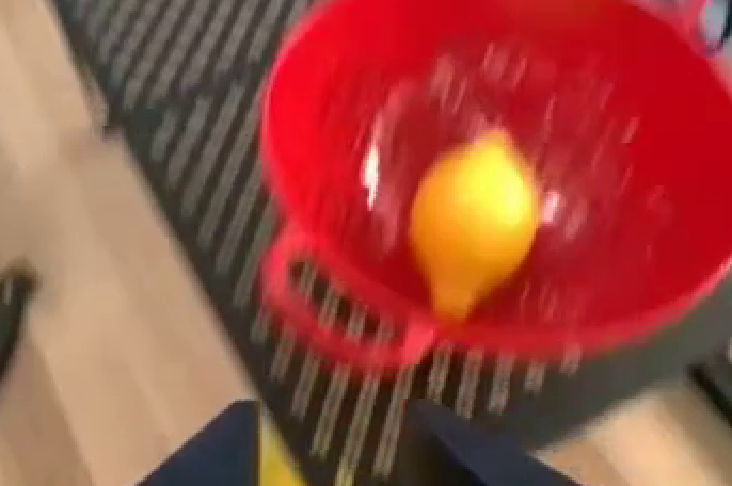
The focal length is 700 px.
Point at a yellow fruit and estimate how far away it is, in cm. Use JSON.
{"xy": [472, 212], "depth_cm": 22.3}
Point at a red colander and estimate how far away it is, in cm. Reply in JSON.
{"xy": [587, 69], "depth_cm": 25.6}
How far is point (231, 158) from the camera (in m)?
0.300
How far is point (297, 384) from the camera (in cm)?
25.2
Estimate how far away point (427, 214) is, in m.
0.232
